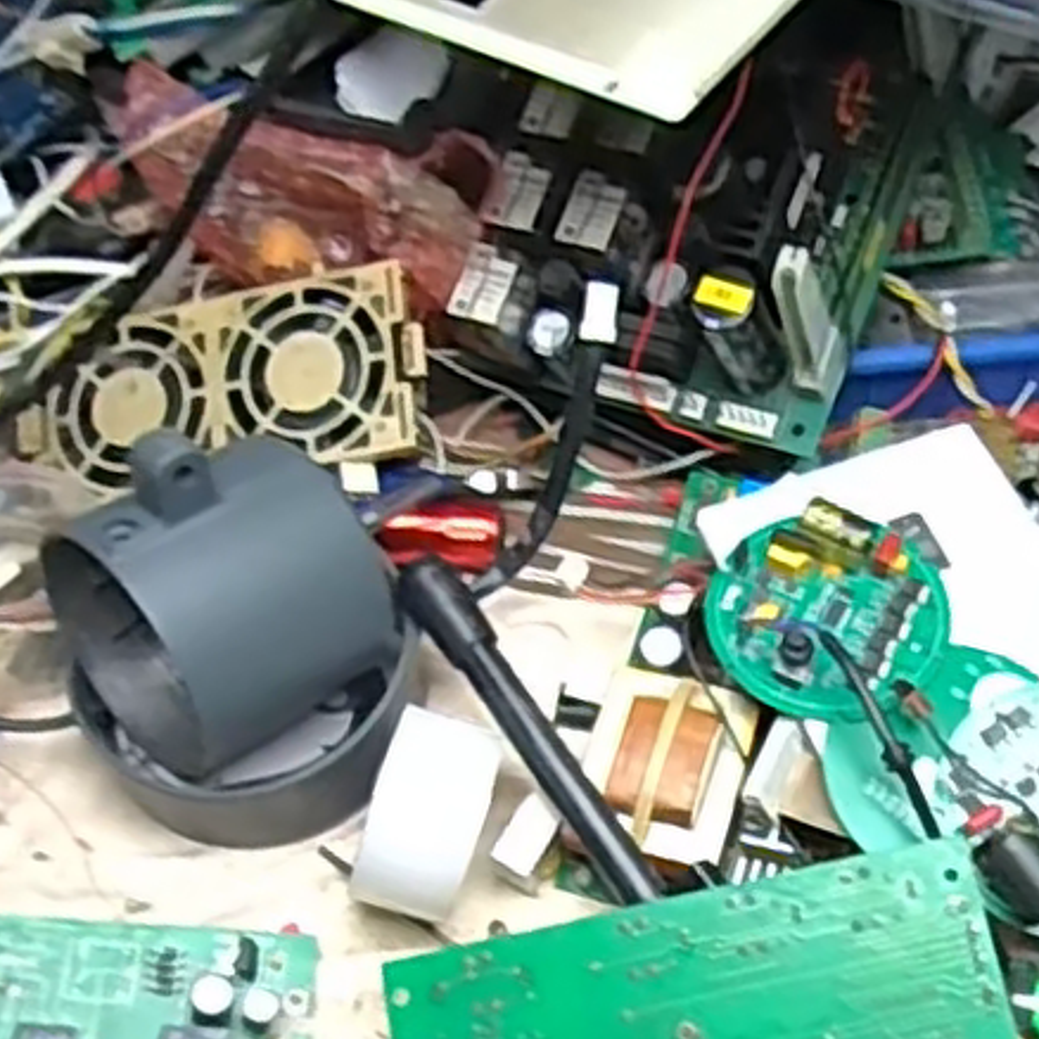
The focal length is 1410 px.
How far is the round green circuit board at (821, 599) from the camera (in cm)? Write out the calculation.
Endpoints: (700, 612), (949, 612)
Actual span ≈ 7.4 cm
Span in the image = 949 − 700 = 249 px
Distance from the camera = focal length × actual span ÷ span in the image = 1410 × 7.4 ÷ 249 = 41.9 cm
